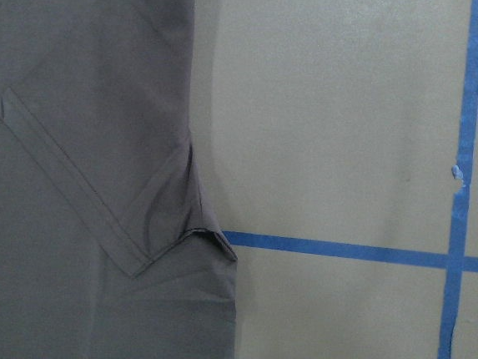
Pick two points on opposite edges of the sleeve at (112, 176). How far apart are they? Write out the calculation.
Actual size ~ 20.1 cm
Endpoints: (88, 10), (127, 274)
Size in the image = sqrt((127 - 88)**2 + (274 - 10)**2) = 267 px
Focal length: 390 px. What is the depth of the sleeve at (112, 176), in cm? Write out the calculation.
Depth = focal length * actual size / size in the image = 390 * 20.1 / 267 = 29.4 cm
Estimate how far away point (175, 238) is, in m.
0.28
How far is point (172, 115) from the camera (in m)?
0.28
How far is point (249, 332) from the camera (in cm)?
27.5
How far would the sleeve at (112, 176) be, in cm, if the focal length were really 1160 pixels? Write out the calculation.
Depth = focal length * actual size / size in the image = 1160 * 20.1 / 267 = 87.3 cm
